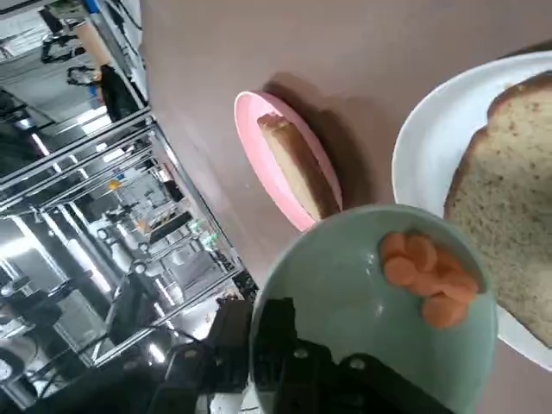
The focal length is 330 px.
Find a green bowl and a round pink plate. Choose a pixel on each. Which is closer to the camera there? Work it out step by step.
Green bowl: at (351, 312), depth ~ 17.7 cm
Round pink plate: at (252, 105), depth ~ 38.6 cm
Depths: 17.7 < 38.6
Closer: green bowl
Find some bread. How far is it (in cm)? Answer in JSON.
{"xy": [498, 200], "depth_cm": 15.8}
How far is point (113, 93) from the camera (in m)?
2.118
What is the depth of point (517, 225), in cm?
15.7
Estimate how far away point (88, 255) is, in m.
3.240
